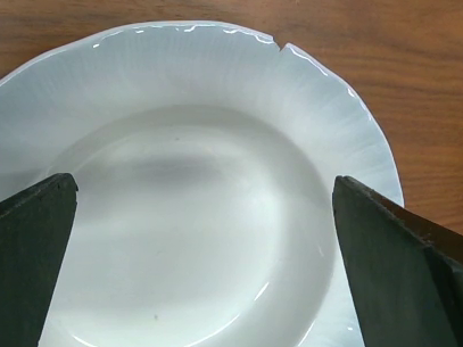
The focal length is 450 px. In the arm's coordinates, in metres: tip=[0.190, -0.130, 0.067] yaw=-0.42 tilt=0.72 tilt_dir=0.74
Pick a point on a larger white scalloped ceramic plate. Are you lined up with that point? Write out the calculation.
Larger white scalloped ceramic plate: at (204, 138)
Spot straight below the gripper: (171, 148)
Gap right in the picture ~ 0.014 m
Gap up in the picture ~ 0.003 m
Picture right, in the arm's axes = (cos(yaw), sin(yaw)) = (cos(-0.42), sin(-0.42)) = (0.913, -0.408)
Picture up, in the arm's axes = (-sin(yaw), cos(yaw)) = (0.408, 0.913)
Move = gap right * picture right + gap up * picture up = 0.014 * (0.913, -0.408) + 0.003 * (0.408, 0.913) = (0.014, -0.003) m
Target = tip + move = (0.190, -0.130) + (0.014, -0.003) = (0.204, -0.133) m
Distance to move = sqrt(0.014**2 + (-0.003)**2) = 0.014 m
Lined up (within 0.02 m)? 0.014 < 0.02, so yes
